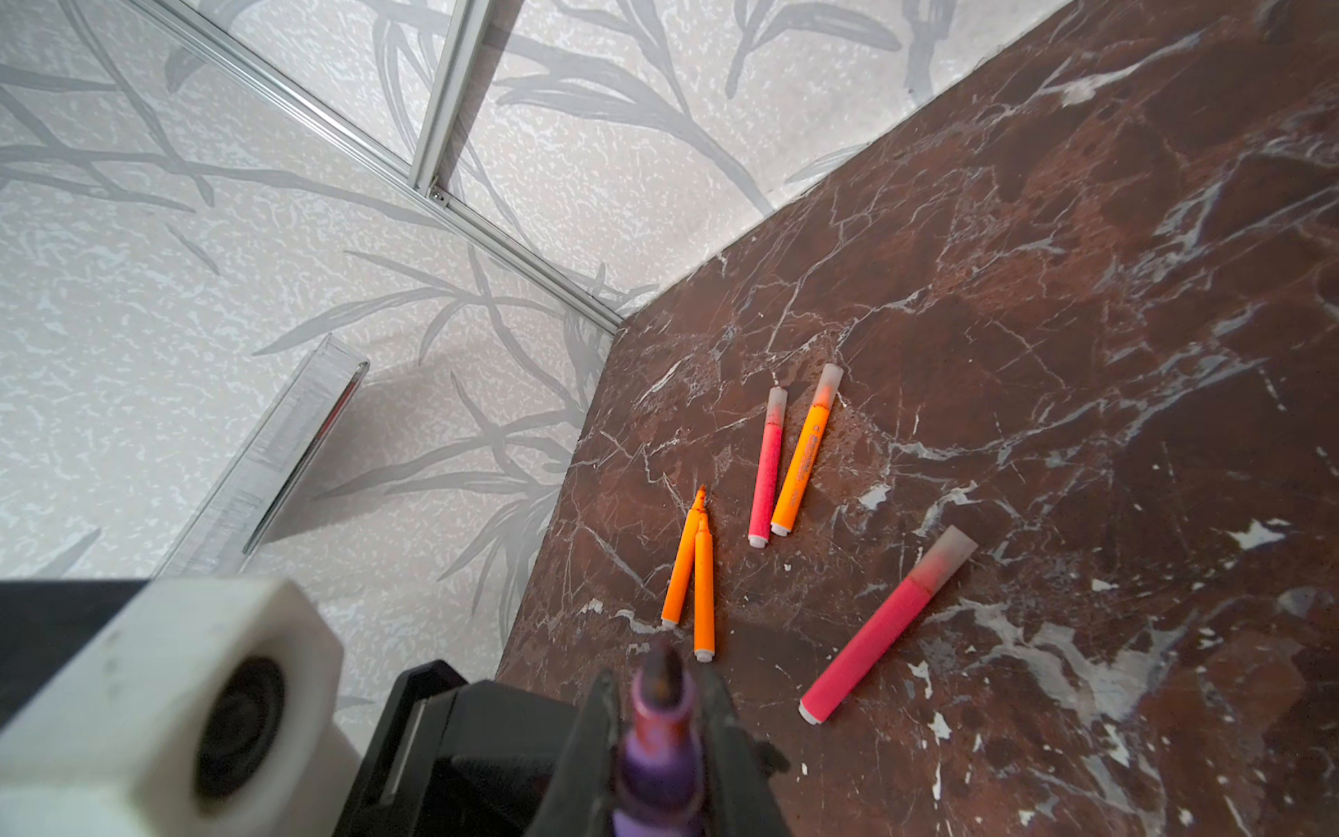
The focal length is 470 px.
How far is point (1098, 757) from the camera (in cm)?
18.5
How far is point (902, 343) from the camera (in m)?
0.346
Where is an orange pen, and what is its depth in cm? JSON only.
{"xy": [681, 573], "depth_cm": 41.7}
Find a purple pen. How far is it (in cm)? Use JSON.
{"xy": [657, 768], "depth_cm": 6.7}
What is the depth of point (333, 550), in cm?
63.8
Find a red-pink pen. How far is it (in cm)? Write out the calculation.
Location: (955, 547)
Edges: (805, 718), (965, 534)
Apparent size = sqrt((965 - 805)^2 + (718 - 534)^2) = 244 px
Actual size ≈ 13.1 cm
Depth = focal length * actual size / apparent size = 470 * 13.1 / 244 = 25.2 cm
